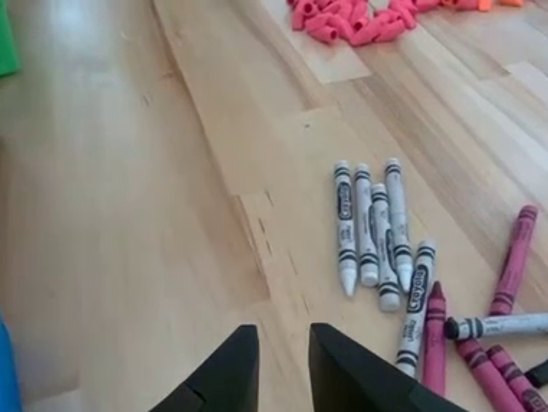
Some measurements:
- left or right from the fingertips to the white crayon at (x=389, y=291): Right
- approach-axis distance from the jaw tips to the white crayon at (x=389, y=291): 0.10 m
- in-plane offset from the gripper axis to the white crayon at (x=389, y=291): 0.06 m right, then 0.03 m down
